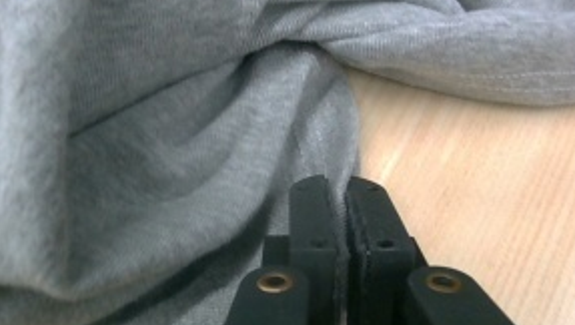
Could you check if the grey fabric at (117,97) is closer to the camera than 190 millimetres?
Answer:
yes
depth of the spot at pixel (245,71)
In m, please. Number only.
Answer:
0.116
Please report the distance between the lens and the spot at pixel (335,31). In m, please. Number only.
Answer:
0.113
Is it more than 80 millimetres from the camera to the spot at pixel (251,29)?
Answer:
yes
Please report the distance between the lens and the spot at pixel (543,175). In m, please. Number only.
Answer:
0.129
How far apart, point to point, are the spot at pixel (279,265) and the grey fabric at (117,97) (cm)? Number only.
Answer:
4.8
